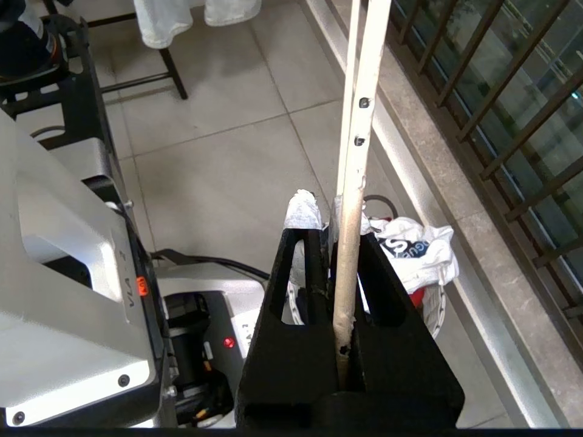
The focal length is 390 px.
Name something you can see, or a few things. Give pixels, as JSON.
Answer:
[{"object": "wire", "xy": [389, 203]}, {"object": "red cloth", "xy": [417, 298]}]

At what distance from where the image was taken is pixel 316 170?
1437 millimetres

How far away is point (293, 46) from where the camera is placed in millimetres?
1663

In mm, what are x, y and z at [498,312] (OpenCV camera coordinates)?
(525, 238, 998)

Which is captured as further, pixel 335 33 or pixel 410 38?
pixel 335 33

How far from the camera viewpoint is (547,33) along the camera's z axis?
76.7 cm

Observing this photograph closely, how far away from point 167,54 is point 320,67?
1.973 feet

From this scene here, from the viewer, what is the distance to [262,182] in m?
1.418

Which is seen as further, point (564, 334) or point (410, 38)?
point (410, 38)

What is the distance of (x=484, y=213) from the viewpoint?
106.0 cm

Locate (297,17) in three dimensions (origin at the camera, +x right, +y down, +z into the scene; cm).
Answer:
(2.6, -88.0, 172.7)

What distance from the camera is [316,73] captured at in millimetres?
1604

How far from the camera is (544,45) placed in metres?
0.782

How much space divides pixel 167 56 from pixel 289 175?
592 millimetres

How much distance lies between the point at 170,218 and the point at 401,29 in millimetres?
962

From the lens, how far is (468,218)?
1059 mm

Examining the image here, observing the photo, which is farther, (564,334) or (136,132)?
(136,132)

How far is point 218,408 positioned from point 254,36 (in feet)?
4.753
